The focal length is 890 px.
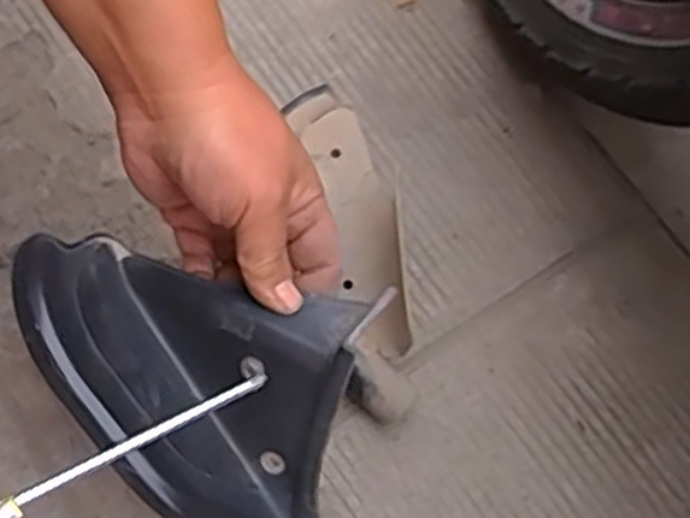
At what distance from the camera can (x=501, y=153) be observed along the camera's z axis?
0.64 metres

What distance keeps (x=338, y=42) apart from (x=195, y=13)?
277 millimetres

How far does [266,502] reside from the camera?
1.446ft

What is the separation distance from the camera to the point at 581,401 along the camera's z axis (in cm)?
58.2

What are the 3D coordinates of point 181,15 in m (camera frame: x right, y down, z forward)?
(-0.067, -0.097, 0.369)

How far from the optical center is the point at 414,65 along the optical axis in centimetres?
64.6

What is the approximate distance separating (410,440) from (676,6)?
0.27 meters

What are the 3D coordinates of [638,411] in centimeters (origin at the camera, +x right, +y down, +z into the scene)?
(17.5, 9.6, 58.6)

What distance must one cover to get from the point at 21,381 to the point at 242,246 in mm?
192

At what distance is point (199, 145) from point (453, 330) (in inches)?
10.16

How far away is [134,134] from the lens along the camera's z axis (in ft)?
1.30

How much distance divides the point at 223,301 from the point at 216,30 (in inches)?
4.73

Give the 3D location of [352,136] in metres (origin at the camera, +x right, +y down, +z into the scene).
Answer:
(0.001, -0.074, 0.585)

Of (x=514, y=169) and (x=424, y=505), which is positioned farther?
(x=514, y=169)

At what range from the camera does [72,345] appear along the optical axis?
372mm

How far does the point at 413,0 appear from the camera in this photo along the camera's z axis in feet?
2.18

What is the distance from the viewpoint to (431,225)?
60.4cm

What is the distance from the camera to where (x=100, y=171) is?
0.57 metres

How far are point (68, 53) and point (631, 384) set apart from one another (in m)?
0.42
